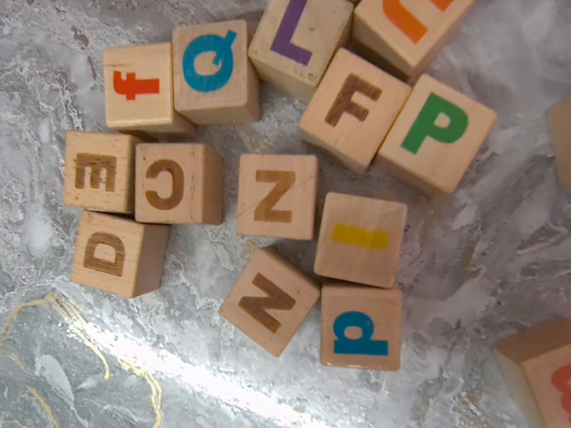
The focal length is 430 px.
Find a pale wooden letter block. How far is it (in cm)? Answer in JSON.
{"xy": [359, 100], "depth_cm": 15.6}
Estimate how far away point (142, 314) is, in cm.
21.3
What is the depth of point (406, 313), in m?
0.19
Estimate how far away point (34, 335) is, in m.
0.23
